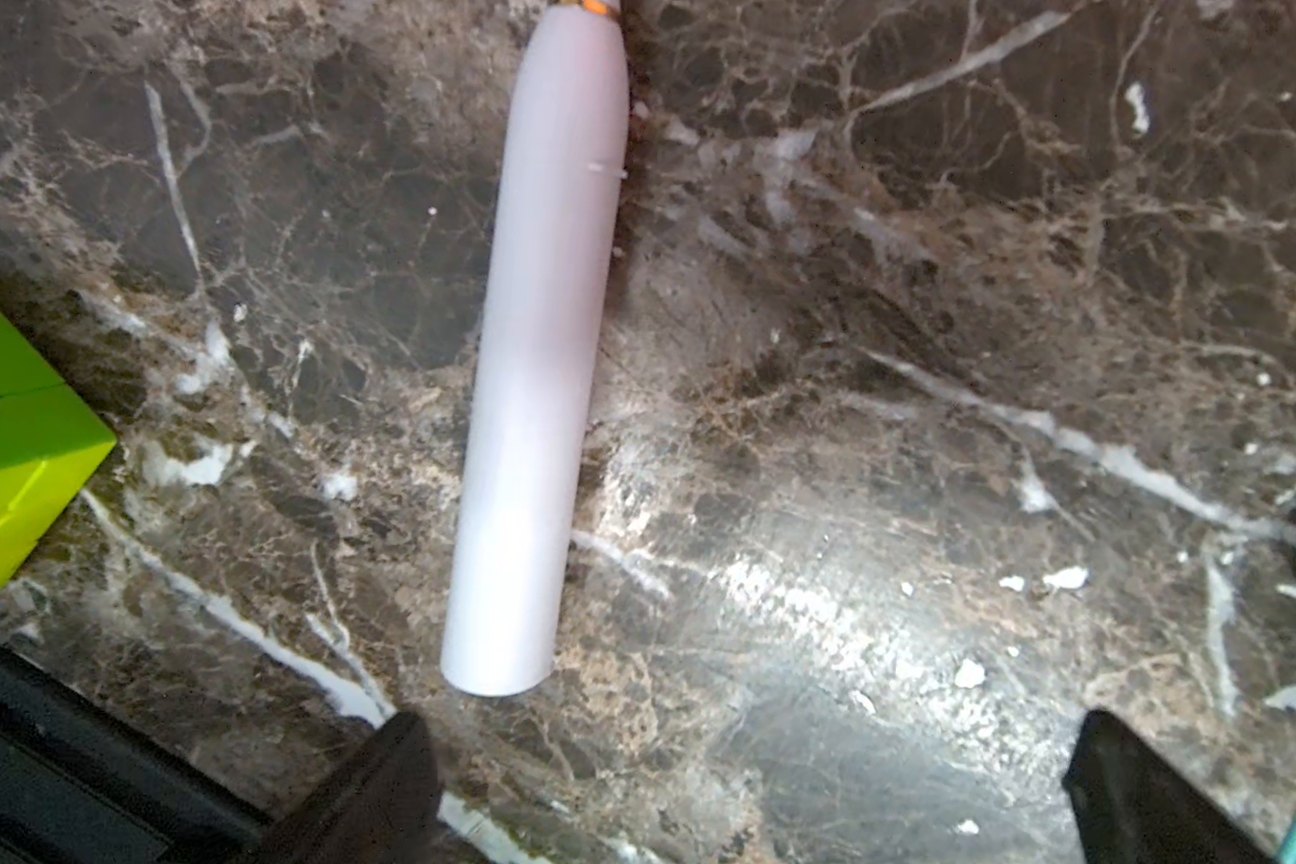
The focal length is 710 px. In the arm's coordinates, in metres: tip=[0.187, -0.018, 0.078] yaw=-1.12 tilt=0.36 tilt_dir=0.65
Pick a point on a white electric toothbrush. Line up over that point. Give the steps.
White electric toothbrush: pixel (571, 101)
Where the gripper would land: (769, 543)
Error right in the picture ≈ -0.037 m
Error up in the picture ≈ 0.089 m
Picture right, in the arm's axes = (cos(yaw), sin(yaw)) = (cos(-1.12), sin(-1.12)) = (0.436, -0.900)
Picture up, in the arm's axes = (-sin(yaw), cos(yaw)) = (0.900, 0.436)
Move = error right × picture right + error up × picture up = -0.037 × (0.436, -0.900) + 0.089 × (0.900, 0.436) = (0.064, 0.072) m
Goal = tip + move = (0.187, -0.018) + (0.064, 0.072) = (0.251, 0.054) m
Length of the move = √(0.064² + 0.072²) = 0.096 m
Lined up already (within 0.02 m)? 0.096 ≥ 0.02, so no
